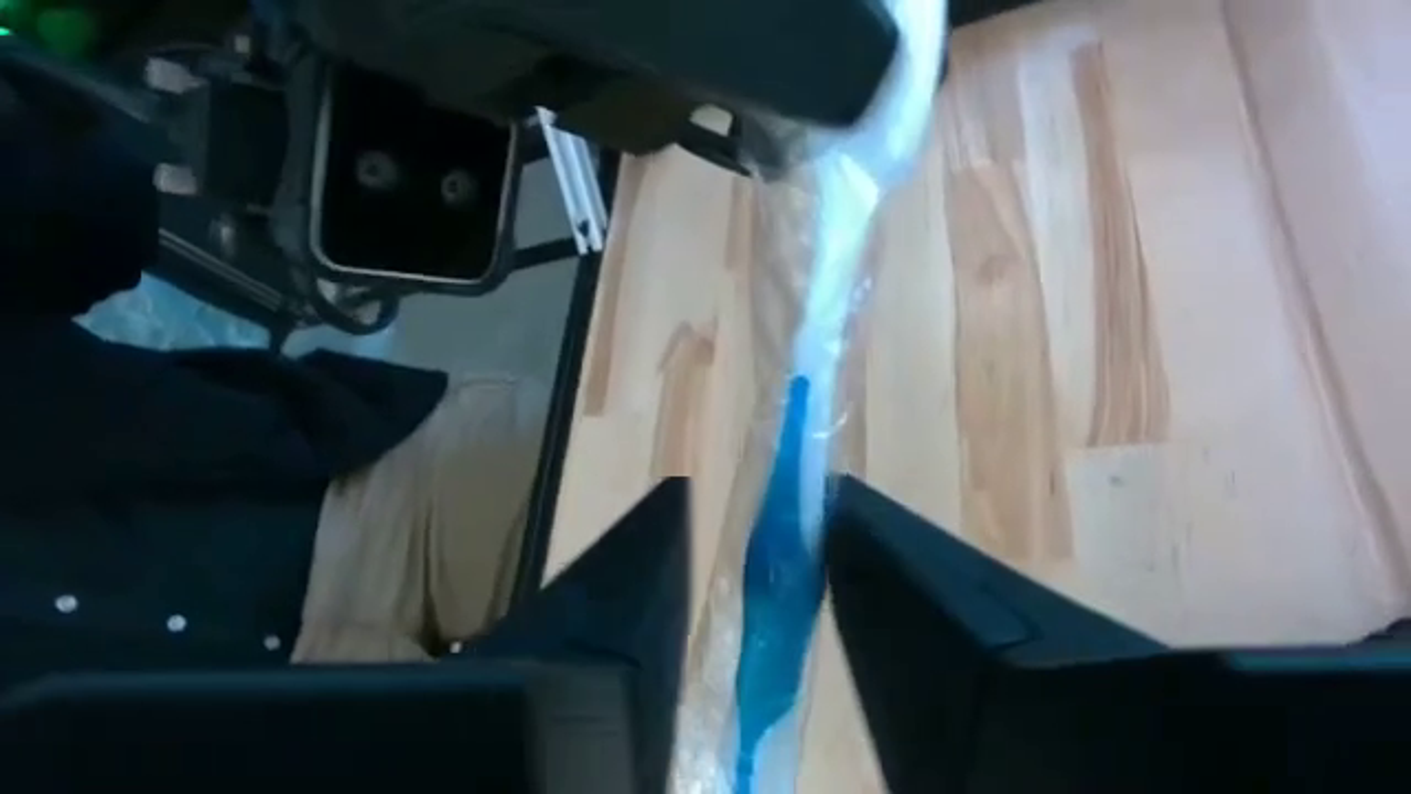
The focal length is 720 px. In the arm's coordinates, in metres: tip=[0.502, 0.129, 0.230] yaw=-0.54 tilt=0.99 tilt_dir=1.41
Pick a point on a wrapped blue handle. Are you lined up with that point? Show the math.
Wrapped blue handle: pixel (777, 576)
Going straight down, the gripper lands at: (1017, 691)
Gap right in the picture ≈ 0.004 m
Gap up in the picture ≈ -0.013 m (as if seen from straight overhead; perspective puts the point's pixel above the landing spot)
Picture right, in the arm's axes = (cos(yaw), sin(yaw)) = (cos(-0.54), sin(-0.54)) = (0.858, -0.514)
Picture up, in the arm's axes = (-sin(yaw), cos(yaw)) = (0.514, 0.858)
Move = gap right × picture right + gap up × picture up = 0.004 × (0.858, -0.514) + (-0.013) × (0.514, 0.858) = (-0.003, -0.013) m
New position = tip + move = (0.502, 0.129) + (-0.003, -0.013) = (0.499, 0.116) m
Length of the move = √((-0.003)² + (-0.013)²) = 0.013 m
Lined up (within 0.02 m)? 0.013 < 0.02, so yes
